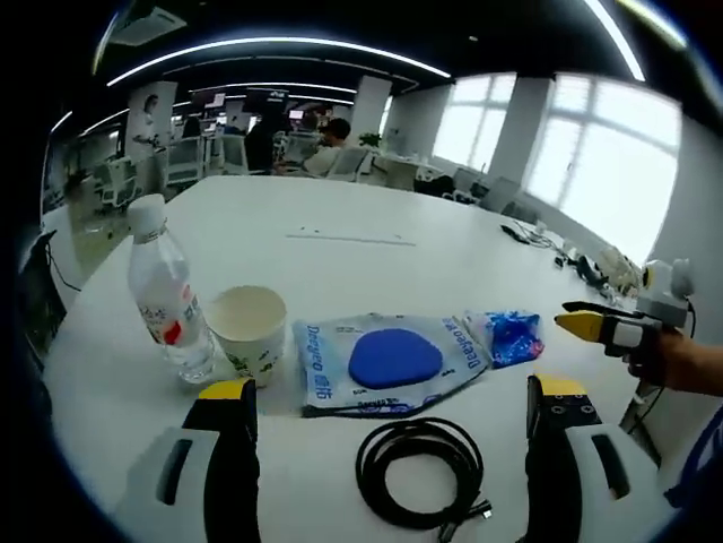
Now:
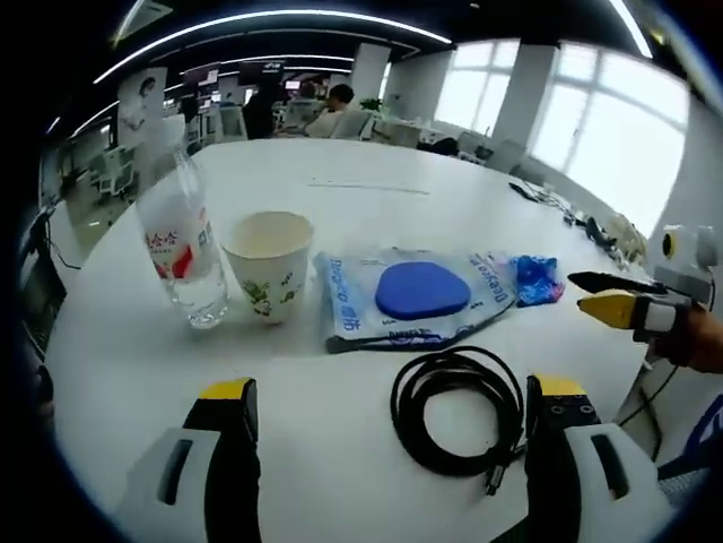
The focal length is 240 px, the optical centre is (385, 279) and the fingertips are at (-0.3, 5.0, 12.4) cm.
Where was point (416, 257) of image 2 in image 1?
[392, 323]
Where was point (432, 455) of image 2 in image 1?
[391, 510]
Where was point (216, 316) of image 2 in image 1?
[205, 373]
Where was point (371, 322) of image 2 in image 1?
[342, 392]
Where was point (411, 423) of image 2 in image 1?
[374, 483]
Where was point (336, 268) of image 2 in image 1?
[312, 336]
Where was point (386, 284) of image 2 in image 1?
[360, 353]
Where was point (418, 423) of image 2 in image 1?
[380, 483]
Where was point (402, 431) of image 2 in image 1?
[365, 489]
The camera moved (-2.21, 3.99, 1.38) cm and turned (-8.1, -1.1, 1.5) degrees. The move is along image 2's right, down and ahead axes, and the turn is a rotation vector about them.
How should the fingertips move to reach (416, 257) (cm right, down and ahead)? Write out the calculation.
In image 1: (392, 323)
Lens distortion: small
Without the rotation = (392, 323) rotated by (8.1, 1.1, -1.5) degrees = (397, 288)
Disparity in y = 288 - 257 = 31 px
Pixels from centre = 288 - 279 = 9 px
Depth = (focal length · move down - pixels from centre · move ahead) / disparity = (240 · 3.99 - 9 · 1.38) / 31 = (957.6 - 12.42) / 31 = 945.18 / 31 = 30.5 cm
Right of the camera = (x - centre x) · depth / focal length = (416 - 385) · 30.5 / 240 = 3.9 cm
Down from the camera = (y - centre y) · depth / focal length = (257 - 279) · 30.5 / 240 = -2.8 cm
From the fingertips = (right, down, depth) - fingertips = (3.9, -2.8, 30.5) - (-0.3, 5.0, 12.4) = (4.2, -7.8, 18.1) cm
Would the fingertips close on that exact spot? no
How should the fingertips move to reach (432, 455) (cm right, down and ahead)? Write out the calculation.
In image 1: (391, 510)
Lens distortion: too large to triangulate
Depth ≈ 13.2 cm
Right of the camera ≈ 3.3 cm
Down from the camera ≈ 12.2 cm
From the fingertips = (right, down, depth) - fingertips = (3.3, 12.2, 13.2) - (-0.3, 5.0, 12.4) = (3.6, 7.2, 0.8) cm
Would the fingertips close on that exact spot? no
